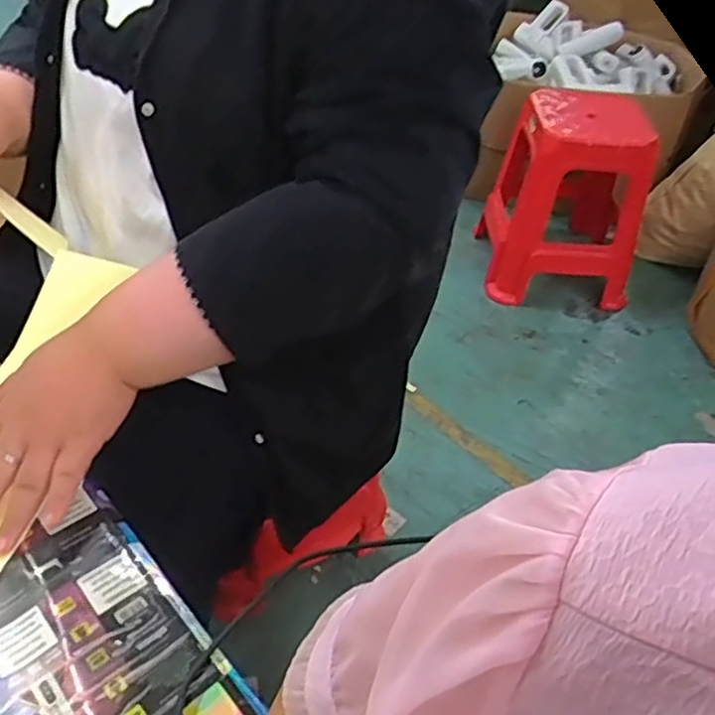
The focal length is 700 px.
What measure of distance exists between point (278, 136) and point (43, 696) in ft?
1.515

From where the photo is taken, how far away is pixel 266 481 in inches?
30.73

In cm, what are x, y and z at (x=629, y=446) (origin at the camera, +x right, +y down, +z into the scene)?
(58.0, 19.0, 149.5)

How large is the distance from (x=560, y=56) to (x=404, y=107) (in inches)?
52.95

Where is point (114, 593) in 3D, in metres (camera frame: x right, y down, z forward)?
(-0.174, 0.169, 0.501)

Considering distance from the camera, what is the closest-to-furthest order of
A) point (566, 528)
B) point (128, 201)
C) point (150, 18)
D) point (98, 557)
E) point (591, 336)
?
point (566, 528)
point (98, 557)
point (150, 18)
point (128, 201)
point (591, 336)

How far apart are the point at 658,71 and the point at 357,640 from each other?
70.71 inches

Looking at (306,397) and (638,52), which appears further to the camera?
(638,52)

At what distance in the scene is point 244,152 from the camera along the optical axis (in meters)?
0.639

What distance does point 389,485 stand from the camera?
1402 millimetres

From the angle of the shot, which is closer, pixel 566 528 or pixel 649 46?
pixel 566 528

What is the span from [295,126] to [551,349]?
47.58 inches

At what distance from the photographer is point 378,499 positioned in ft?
4.136

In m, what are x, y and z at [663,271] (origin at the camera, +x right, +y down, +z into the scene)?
(0.801, -0.225, 1.831)

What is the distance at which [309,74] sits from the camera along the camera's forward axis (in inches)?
21.91

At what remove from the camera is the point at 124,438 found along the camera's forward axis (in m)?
0.746

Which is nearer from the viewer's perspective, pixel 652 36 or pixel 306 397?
pixel 306 397

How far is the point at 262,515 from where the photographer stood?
793mm

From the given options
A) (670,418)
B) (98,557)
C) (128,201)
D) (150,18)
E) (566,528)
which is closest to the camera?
(566,528)

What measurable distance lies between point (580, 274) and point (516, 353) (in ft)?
0.852

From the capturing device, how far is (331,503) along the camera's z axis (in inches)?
32.13

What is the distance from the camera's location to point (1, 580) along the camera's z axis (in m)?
0.503

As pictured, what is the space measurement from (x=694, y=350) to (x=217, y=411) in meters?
1.367
